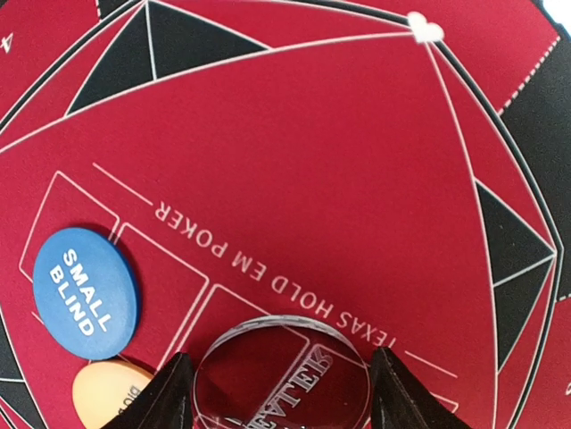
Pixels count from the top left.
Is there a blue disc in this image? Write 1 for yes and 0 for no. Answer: 1
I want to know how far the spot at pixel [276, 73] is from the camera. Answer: 10 cm
